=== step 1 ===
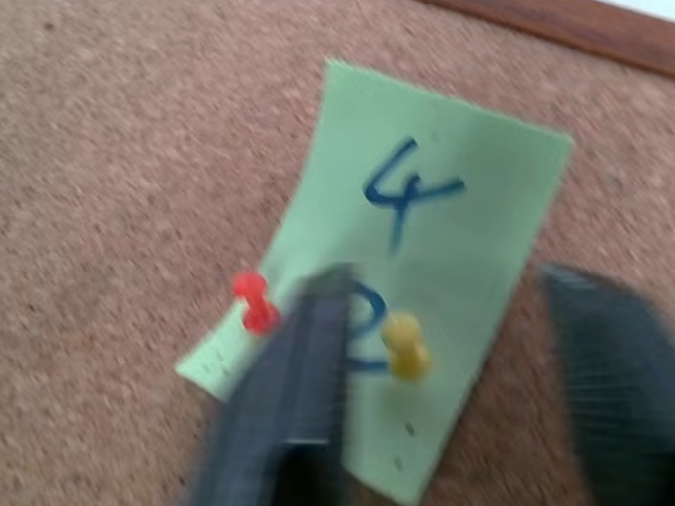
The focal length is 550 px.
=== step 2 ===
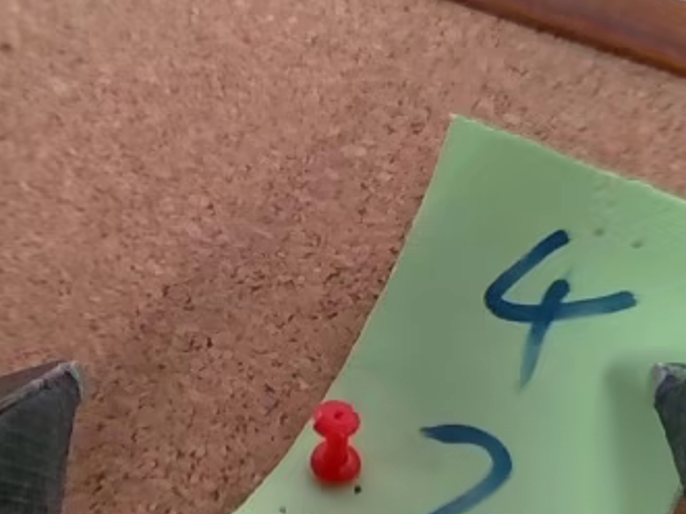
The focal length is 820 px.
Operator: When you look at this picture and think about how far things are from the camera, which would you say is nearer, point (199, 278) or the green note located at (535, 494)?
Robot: the green note located at (535, 494)
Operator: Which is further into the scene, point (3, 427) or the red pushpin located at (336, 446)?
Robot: the red pushpin located at (336, 446)
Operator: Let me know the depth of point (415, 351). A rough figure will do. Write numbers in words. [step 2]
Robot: one hundred thirty-three millimetres
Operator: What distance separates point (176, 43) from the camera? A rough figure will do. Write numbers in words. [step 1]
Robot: one hundred sixty millimetres
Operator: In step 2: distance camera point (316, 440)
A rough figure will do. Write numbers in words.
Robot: one hundred twenty-five millimetres
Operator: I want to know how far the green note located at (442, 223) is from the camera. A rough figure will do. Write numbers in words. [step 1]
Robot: one hundred twenty millimetres
